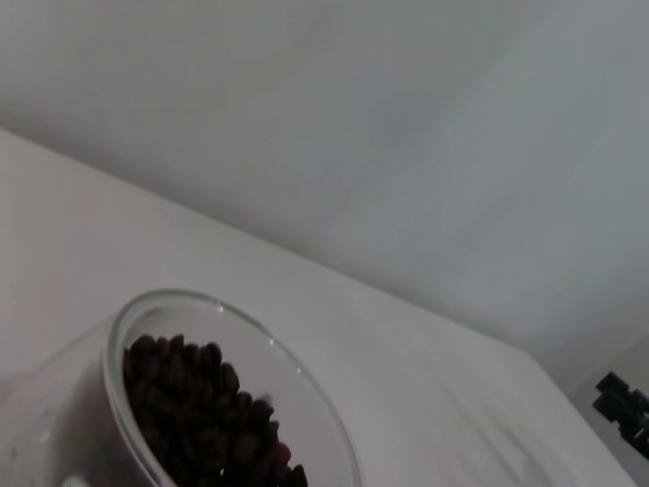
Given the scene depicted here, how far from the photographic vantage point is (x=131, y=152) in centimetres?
39.7

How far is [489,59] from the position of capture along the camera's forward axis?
0.49 m

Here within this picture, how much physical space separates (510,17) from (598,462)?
1.887ft

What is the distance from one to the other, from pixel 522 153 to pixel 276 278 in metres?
0.28

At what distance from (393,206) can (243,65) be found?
222mm

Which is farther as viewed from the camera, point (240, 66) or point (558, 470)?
point (558, 470)

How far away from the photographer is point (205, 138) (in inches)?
16.38

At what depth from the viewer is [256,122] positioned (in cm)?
42.7

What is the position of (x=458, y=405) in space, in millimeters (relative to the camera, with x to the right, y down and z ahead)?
(126, 142, 554)

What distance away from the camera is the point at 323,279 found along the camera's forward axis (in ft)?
1.74

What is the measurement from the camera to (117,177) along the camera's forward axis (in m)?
0.40

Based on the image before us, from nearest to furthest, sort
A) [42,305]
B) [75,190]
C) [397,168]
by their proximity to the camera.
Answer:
[42,305] < [75,190] < [397,168]

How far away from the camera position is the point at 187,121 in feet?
1.31

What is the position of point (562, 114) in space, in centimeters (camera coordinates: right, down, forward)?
(22.4, -12.1, 57.2)

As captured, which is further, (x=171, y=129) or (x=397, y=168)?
(x=397, y=168)

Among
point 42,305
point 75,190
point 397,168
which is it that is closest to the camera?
point 42,305

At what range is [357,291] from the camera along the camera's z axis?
569 millimetres

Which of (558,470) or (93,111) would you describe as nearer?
(93,111)

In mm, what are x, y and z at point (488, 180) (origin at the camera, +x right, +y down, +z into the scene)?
(164, -64, 597)

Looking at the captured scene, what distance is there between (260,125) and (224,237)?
8.4 cm

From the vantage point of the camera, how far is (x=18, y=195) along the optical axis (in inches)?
12.03

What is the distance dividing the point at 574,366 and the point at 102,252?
3.090ft

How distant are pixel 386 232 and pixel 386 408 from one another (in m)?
0.20
